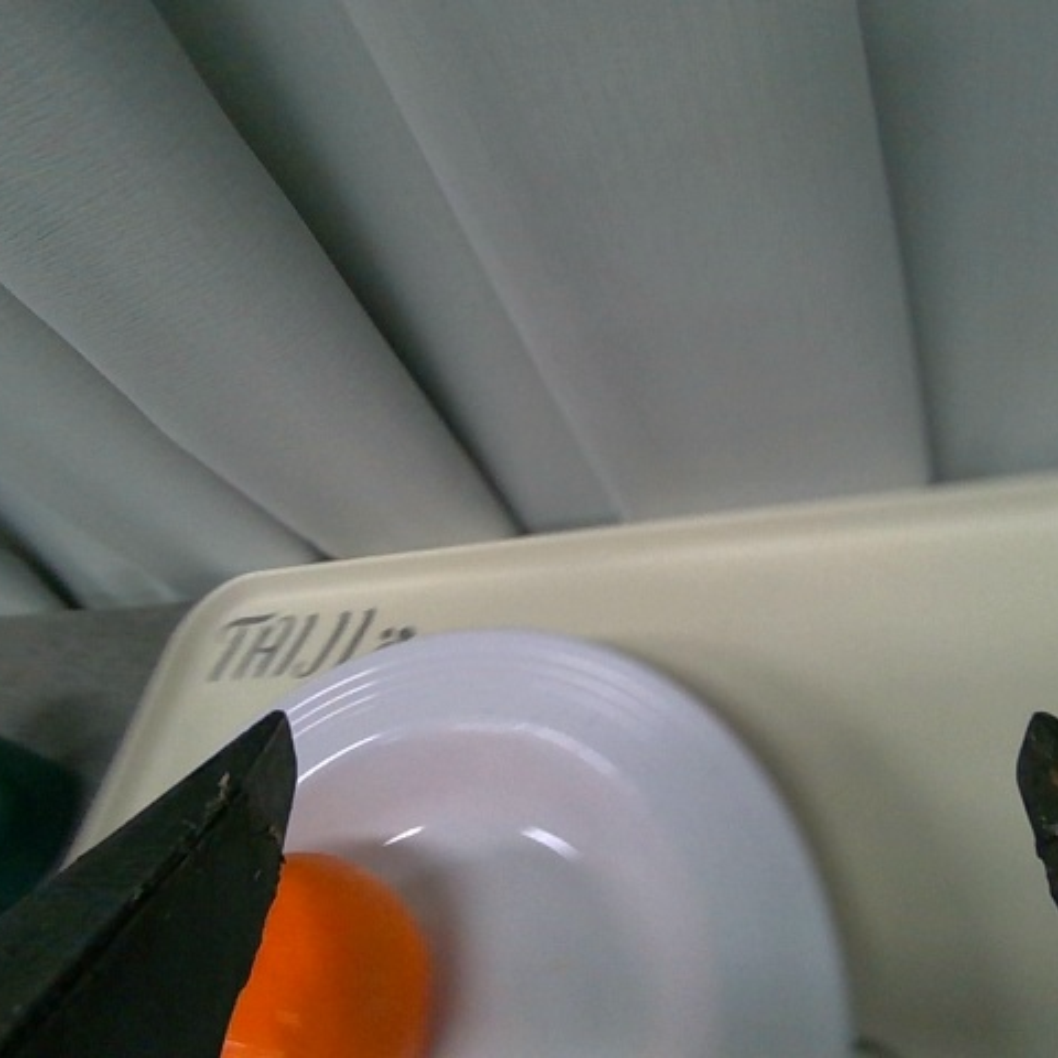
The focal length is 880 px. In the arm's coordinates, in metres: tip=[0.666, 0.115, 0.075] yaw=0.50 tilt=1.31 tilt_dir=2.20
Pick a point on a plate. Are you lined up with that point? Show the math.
Plate: at (602, 869)
Where the gripper would land, going straight down: (881, 1045)
Offset right in the image ≈ -0.066 m
Offset up in the image ≈ 0.050 m
Image right, in the arm's axes = (cos(yaw), sin(yaw)) = (cos(0.50), sin(0.50)) = (0.878, 0.479)
Image up, in the arm's axes = (-sin(yaw), cos(yaw)) = (-0.479, 0.878)
Move = offset right × image right + offset up × image up = -0.066 × (0.878, 0.479) + 0.050 × (-0.479, 0.878) = (-0.082, 0.012) m
Goal = tip + move = (0.666, 0.115) + (-0.082, 0.012) = (0.584, 0.127) m
Length of the move = √((-0.082)² + 0.012²) = 0.083 m
Lined up (within 0.02 m)? 0.083 ≥ 0.02, so no
